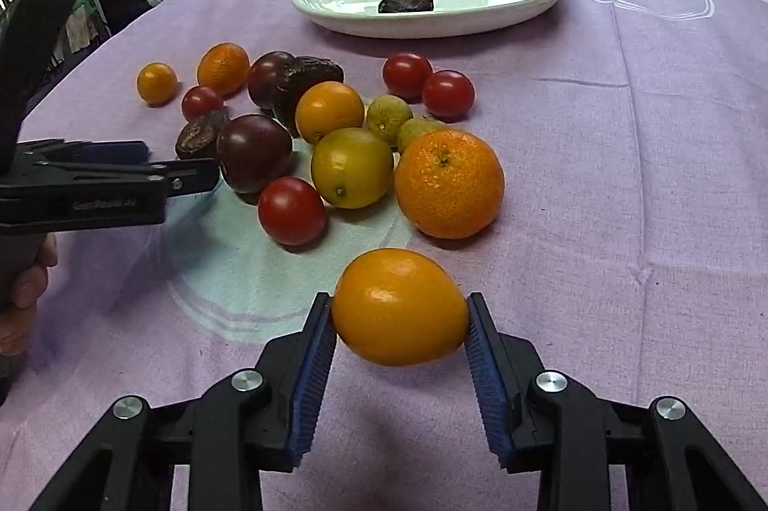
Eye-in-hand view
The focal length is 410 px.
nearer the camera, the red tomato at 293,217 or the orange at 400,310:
the orange
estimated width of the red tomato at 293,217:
29 mm
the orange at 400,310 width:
36 mm
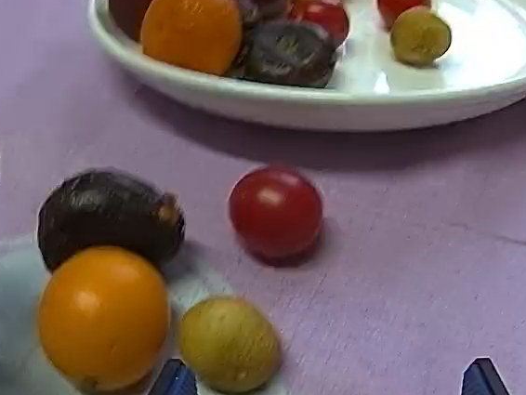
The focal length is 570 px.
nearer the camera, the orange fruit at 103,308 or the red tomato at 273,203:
the orange fruit
